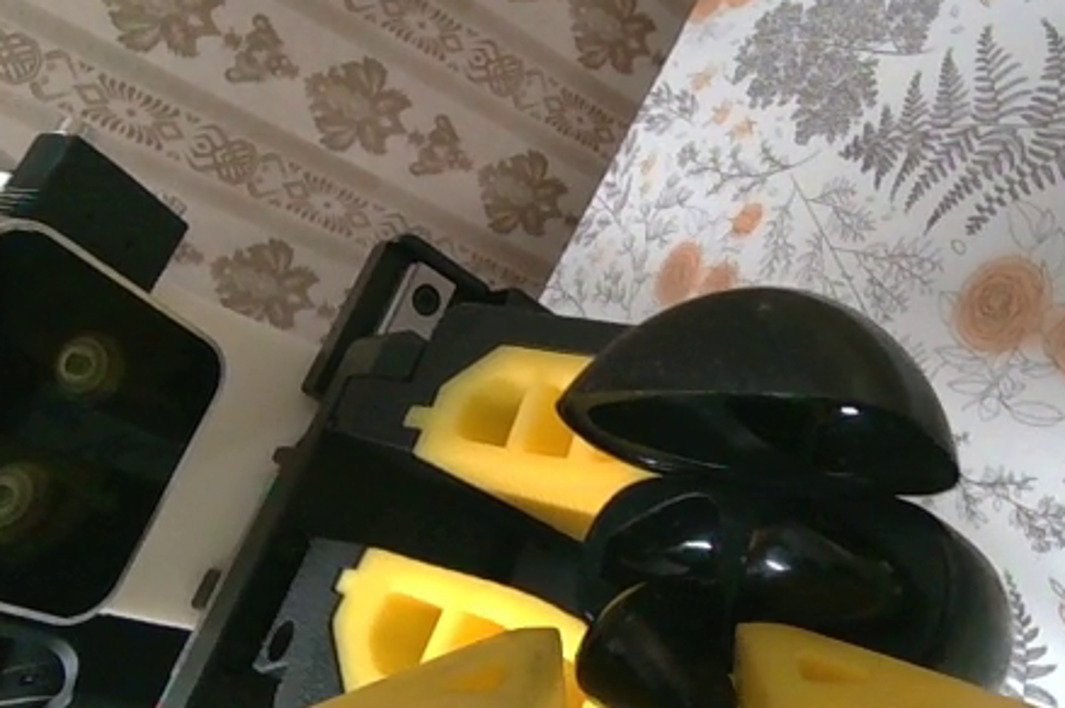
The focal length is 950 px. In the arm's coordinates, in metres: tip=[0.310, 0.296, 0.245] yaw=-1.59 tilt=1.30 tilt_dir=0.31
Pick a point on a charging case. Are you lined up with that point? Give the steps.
Charging case: at (874, 587)
Going straight down, the gripper lands at: (649, 668)
Error right in the image: about 0.018 m
Error up in the image: about 0.005 m
Image right, in the arm's axes = (cos(yaw), sin(yaw)) = (cos(-1.59), sin(-1.59)) = (-0.019, -1.000)
Image up, in the arm's axes = (-sin(yaw), cos(yaw)) = (1.000, -0.019)
Move = error right * image right + error up * image up = 0.018 * (-0.019, -1.000) + 0.005 * (1.000, -0.019) = (0.005, -0.018) m
Target = tip + move = (0.310, 0.296) + (0.005, -0.018) = (0.315, 0.278) m
Length of the move = sqrt(0.005^2 + (-0.018)^2) = 0.019 m
Lined up (within 0.02 m)? 0.019 < 0.02, so yes
